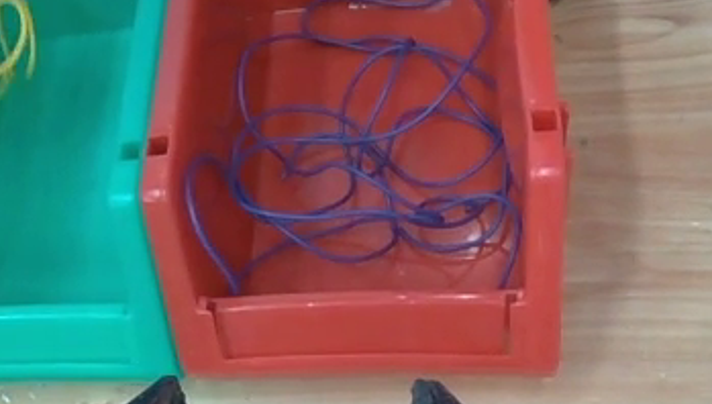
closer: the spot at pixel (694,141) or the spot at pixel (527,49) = The spot at pixel (527,49).
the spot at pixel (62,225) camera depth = 35.1 cm.
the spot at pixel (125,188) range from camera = 25.9 cm.
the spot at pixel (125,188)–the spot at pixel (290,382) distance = 9.3 cm.
